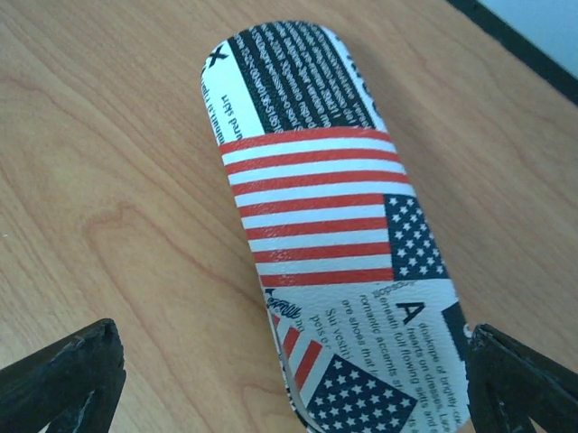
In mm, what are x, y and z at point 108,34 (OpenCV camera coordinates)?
(-89, -89, 173)

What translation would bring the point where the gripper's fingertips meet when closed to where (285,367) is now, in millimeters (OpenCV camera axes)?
(-2, 18, 21)

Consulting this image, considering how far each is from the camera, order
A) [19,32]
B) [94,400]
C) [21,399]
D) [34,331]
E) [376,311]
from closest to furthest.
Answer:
[21,399] → [94,400] → [376,311] → [34,331] → [19,32]

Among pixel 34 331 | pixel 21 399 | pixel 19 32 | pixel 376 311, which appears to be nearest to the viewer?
pixel 21 399

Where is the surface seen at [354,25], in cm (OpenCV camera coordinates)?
(3.3, -9.6, 17.7)

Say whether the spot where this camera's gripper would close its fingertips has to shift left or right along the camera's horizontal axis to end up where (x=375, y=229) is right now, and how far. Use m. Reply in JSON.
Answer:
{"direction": "right", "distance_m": 0.025}

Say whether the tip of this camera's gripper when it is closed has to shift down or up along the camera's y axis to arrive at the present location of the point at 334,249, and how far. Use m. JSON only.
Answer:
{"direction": "up", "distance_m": 0.022}

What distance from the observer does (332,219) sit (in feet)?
0.36

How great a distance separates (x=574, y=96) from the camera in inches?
7.44

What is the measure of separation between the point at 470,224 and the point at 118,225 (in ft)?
0.49

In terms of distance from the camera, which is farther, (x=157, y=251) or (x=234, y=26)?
(x=234, y=26)

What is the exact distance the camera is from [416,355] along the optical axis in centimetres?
10.2

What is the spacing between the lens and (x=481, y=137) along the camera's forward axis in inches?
6.43

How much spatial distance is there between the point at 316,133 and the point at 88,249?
105mm

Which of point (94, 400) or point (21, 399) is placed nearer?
point (21, 399)

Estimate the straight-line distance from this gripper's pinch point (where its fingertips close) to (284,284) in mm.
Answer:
19

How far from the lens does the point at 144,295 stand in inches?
5.57

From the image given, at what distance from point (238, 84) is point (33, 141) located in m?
0.10

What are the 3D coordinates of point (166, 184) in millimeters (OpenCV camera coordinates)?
(-53, -13, 154)

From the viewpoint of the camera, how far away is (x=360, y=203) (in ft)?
0.36

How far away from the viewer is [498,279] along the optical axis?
14.7 centimetres

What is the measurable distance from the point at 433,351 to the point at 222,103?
107mm

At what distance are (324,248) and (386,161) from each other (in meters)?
0.04

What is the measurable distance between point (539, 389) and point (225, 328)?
0.10 metres

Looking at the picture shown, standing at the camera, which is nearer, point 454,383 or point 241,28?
point 454,383

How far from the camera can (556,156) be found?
6.37 inches

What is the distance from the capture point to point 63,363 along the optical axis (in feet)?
0.24
